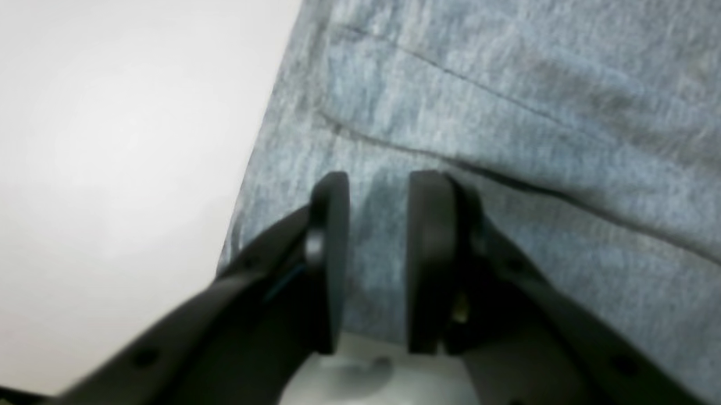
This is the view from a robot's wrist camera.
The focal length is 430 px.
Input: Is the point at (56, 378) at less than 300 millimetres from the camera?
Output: yes
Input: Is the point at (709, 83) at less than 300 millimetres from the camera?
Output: yes
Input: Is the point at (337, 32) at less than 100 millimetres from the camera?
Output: no
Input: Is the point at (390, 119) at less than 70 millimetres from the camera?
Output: no
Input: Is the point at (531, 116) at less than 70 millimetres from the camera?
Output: no
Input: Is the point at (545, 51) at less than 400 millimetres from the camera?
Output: yes
